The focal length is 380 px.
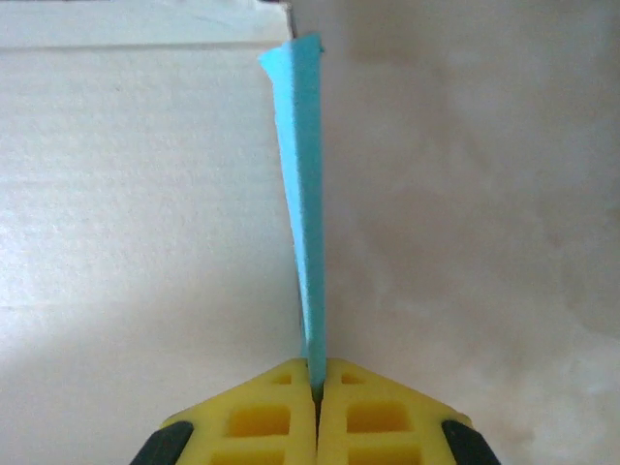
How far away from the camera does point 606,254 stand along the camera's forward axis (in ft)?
0.42

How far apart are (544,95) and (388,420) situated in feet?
0.37

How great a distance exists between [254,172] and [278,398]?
7.1 cm

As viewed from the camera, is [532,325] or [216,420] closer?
[216,420]

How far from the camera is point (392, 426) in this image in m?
0.07

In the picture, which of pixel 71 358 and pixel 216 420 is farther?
pixel 71 358

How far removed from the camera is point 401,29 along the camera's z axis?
117 millimetres

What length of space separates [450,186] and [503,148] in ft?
0.07

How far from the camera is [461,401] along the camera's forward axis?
13.3 cm

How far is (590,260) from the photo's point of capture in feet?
0.42

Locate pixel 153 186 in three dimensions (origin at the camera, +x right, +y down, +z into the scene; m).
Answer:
(-0.049, -0.016, 0.118)

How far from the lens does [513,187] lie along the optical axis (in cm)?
12.5

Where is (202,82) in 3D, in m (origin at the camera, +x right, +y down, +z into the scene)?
(-0.033, -0.047, 0.115)

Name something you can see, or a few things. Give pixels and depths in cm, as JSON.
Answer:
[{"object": "paper box", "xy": [145, 194], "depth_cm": 11.8}]

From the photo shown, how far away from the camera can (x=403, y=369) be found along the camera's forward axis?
0.428 ft

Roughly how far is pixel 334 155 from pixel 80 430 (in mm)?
124

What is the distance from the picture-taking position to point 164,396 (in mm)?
127
